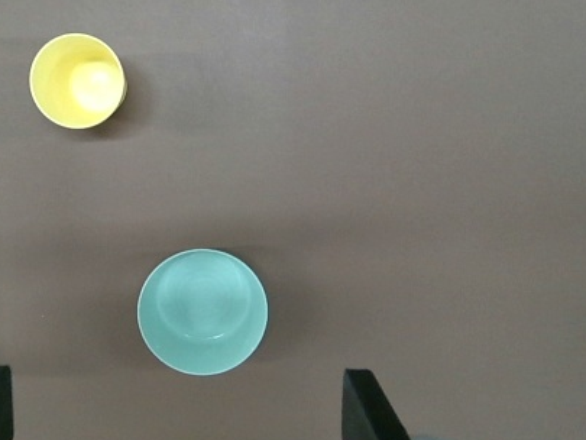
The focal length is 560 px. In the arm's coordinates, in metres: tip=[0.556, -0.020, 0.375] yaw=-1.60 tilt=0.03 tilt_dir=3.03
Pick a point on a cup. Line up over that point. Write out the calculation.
Cup: at (77, 83)
Where the gripper would land: (206, 181)
Gap right in the picture ≈ -0.120 m
Gap up in the picture ≈ 0.097 m
Picture right, in the arm's axes = (cos(yaw), sin(yaw)) = (cos(-1.60), sin(-1.60)) = (-0.029, -1.000)
Picture up, in the arm's axes = (-sin(yaw), cos(yaw)) = (1.000, -0.029)
Move = gap right × picture right + gap up × picture up = -0.120 × (-0.029, -1.000) + 0.097 × (1.000, -0.029) = (0.100, 0.117) m
New position = tip + move = (0.556, -0.020) + (0.100, 0.117) = (0.656, 0.097) m
Distance to move = √(0.100² + 0.117²) = 0.154 m
Lined up before moving (within 0.02 m)? 0.154 ≥ 0.02, so no
